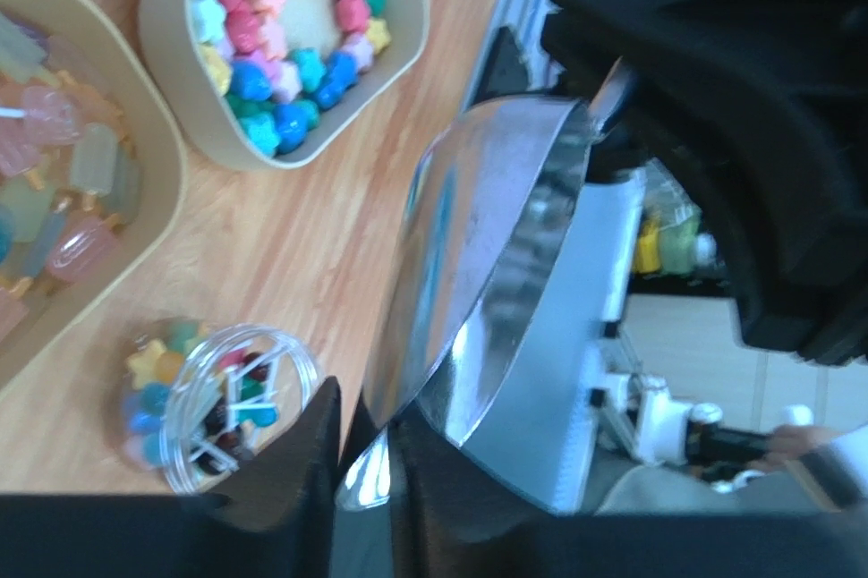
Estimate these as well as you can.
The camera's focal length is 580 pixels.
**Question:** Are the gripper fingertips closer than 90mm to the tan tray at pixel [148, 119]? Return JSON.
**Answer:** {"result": false}

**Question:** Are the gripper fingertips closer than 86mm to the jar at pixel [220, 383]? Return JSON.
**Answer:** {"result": false}

